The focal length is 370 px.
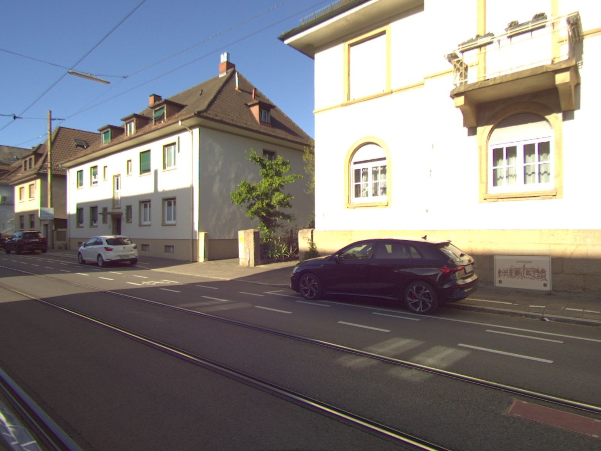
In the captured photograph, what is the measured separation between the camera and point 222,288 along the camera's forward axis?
1133 cm

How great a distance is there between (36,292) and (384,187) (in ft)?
34.0

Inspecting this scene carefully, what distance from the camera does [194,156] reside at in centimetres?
1864

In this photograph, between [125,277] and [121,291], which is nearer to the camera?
[121,291]

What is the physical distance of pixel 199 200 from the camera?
18.5 m

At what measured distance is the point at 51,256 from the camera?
26594 mm

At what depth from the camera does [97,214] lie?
26328 millimetres

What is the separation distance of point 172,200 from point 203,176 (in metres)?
2.66

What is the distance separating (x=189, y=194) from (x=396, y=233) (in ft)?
36.8

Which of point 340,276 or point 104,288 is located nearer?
point 340,276

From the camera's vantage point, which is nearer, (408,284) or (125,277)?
(408,284)

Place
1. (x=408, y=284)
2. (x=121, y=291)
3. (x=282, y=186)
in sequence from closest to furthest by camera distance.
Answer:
1. (x=408, y=284)
2. (x=121, y=291)
3. (x=282, y=186)

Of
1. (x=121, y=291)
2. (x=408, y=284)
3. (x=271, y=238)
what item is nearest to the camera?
(x=408, y=284)

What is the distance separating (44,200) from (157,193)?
72.0 ft

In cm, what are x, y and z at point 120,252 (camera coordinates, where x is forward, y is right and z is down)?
(1700, -824, 120)

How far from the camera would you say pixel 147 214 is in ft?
72.4

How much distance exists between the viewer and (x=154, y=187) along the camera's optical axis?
21.2m

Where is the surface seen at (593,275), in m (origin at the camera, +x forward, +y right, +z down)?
(8.22, 6.35, 1.05)

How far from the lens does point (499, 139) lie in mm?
9592

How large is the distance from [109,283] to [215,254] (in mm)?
7601

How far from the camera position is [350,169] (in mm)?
12792

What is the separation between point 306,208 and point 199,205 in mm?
8343

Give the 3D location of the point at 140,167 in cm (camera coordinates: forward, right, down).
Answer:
(2252, -968, -343)
